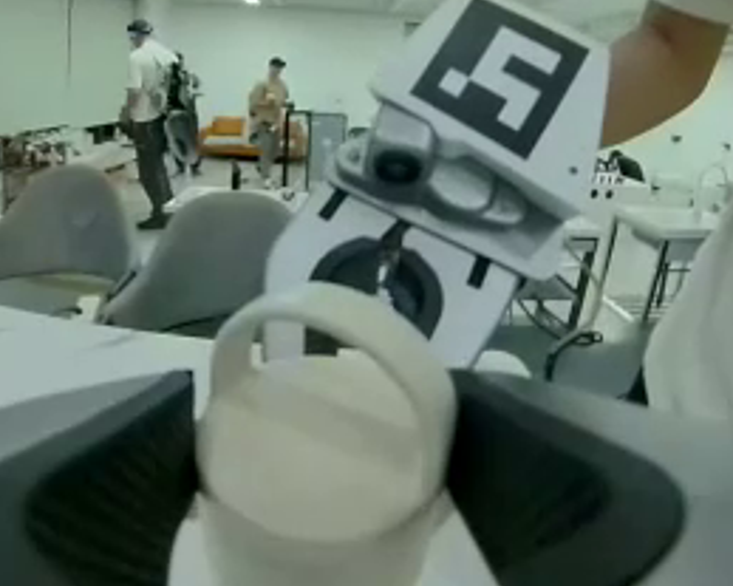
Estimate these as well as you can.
The point at column 233, row 83 and the point at column 21, row 329: which one is nearer to the camera? Reply in plain English.
The point at column 21, row 329 is closer to the camera.
Who's closer to the camera, the point at column 524, row 86 or the point at column 689, row 233? Reply in plain English.
The point at column 524, row 86 is in front.
Between the point at column 510, row 24 and the point at column 284, row 9, which is at greater depth? Reply in plain English.
That would be the point at column 284, row 9.
How far back from the lens is the point at column 86, row 35? Reply in plain English.
About 11.3 feet from the camera.
